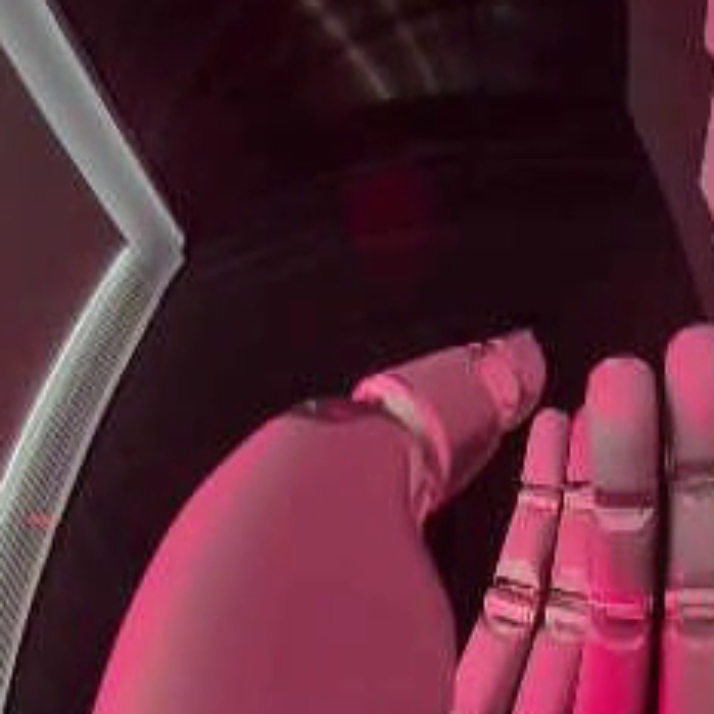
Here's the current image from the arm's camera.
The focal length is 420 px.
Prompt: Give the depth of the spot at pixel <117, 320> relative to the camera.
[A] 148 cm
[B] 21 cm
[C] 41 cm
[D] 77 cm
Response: [A]

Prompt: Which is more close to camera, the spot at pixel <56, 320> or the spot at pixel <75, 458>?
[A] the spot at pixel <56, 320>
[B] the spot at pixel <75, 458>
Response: [B]

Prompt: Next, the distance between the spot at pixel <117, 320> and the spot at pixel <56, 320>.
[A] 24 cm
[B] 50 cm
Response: [A]

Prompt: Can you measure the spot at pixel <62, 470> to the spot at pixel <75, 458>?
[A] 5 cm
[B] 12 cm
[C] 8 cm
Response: [A]

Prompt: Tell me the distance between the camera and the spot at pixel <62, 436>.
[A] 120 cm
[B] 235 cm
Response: [A]

